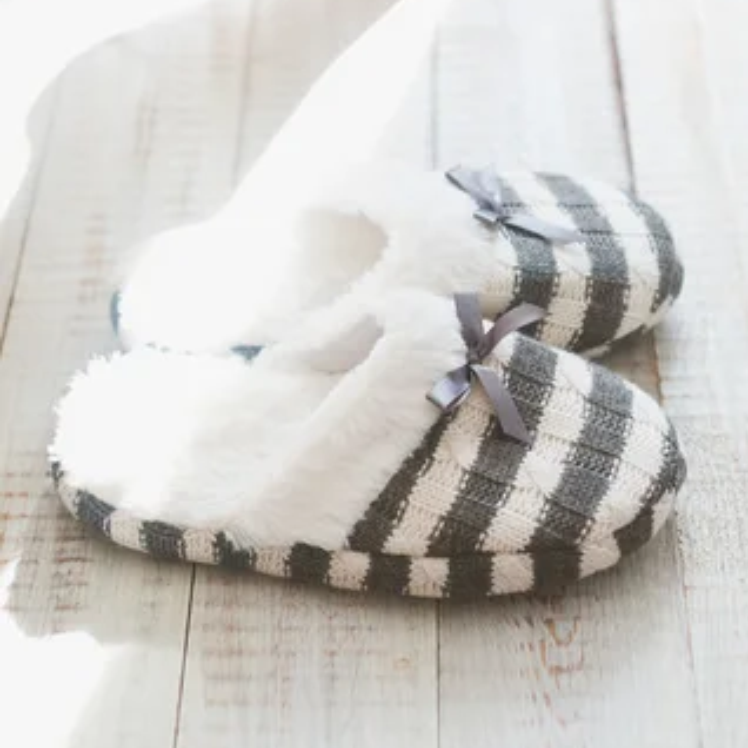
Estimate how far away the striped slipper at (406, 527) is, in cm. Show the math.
Edge pixels: (127, 547), (642, 391)
Physical size across the view ~ 30.1 cm
Size in pixels = sqrt((642 - 127)**2 + (547 - 391)**2) = 538 px
Focal length ~ 1620 px
Distance from the camera = focal length * physical size / size in pixels = 1620 * 30.1 / 538 = 90.6 cm
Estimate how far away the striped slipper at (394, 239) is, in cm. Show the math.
Edge pixels: (130, 271), (681, 267)
Physical size across the view ~ 34.5 cm
Size in pixels = sqrt((681 - 130)**2 + (271 - 267)**2) = 551 px
Distance from the camera = focal length * physical size / size in pixels = 1620 * 34.5 / 551 = 101.4 cm
